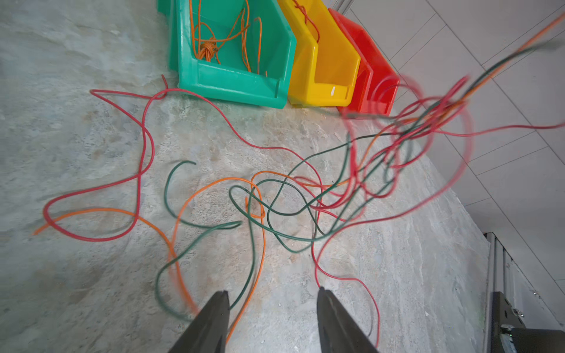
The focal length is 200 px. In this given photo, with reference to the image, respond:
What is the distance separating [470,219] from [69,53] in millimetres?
734

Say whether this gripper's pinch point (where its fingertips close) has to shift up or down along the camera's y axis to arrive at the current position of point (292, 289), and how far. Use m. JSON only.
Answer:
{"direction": "down", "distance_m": 0.037}

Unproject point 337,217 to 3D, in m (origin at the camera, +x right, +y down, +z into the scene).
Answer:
(0.078, 0.038, 0.243)

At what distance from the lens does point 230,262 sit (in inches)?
6.34

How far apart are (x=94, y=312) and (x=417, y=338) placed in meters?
0.308

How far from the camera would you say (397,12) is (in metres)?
0.511

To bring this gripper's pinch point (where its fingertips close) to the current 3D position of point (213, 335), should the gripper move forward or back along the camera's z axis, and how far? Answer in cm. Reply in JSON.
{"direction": "back", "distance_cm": 2.5}

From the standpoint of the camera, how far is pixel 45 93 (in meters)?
0.146

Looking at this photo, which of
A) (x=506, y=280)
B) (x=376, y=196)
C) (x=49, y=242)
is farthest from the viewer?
(x=506, y=280)

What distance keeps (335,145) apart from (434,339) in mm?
264

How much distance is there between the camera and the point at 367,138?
0.376 m

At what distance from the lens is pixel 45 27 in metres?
0.166

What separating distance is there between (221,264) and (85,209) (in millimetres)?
98

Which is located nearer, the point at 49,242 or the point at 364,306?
the point at 49,242

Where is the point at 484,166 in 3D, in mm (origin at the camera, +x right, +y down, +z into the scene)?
(513, -43, 481)

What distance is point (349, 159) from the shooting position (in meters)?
0.311

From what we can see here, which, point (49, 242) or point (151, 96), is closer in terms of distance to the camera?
point (49, 242)

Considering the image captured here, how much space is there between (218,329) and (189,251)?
0.086m

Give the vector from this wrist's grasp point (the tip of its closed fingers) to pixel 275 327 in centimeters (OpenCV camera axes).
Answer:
(0.1, 5.6, 6.2)

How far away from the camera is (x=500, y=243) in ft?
1.622

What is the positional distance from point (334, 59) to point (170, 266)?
1.159 ft

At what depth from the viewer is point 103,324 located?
4.45 inches

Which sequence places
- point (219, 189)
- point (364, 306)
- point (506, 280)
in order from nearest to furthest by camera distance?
point (219, 189) → point (364, 306) → point (506, 280)

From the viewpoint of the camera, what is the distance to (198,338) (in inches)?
2.49

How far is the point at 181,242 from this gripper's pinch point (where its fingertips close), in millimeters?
90

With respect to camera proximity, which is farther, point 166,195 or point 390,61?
point 390,61

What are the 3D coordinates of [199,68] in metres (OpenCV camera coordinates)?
(-0.067, -0.097, 0.176)
